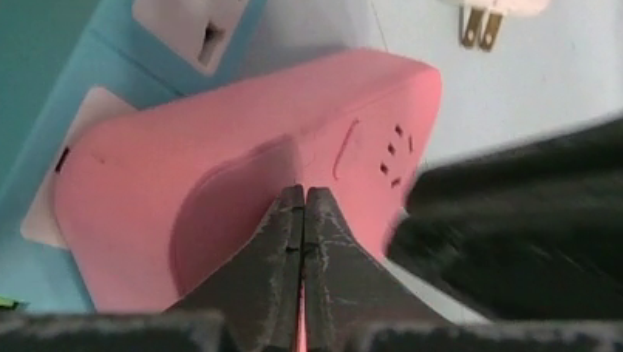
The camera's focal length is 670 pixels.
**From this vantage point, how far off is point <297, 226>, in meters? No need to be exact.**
0.12 meters, roughly.

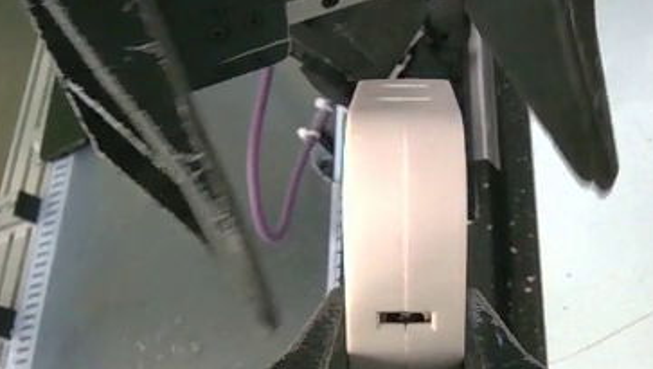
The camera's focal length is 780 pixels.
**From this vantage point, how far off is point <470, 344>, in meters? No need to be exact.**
0.11 meters, roughly.

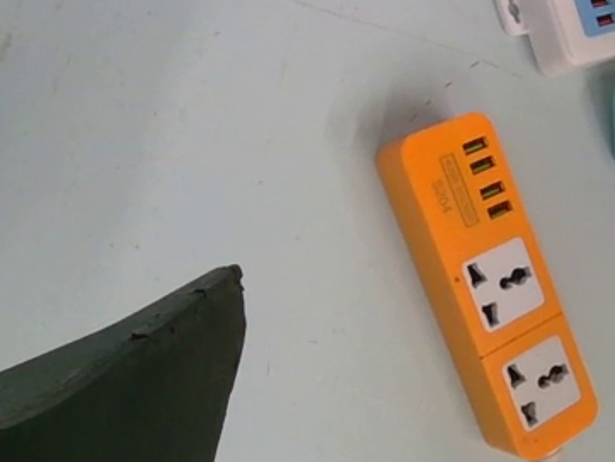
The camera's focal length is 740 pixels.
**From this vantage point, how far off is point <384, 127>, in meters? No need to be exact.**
0.35 meters, roughly.

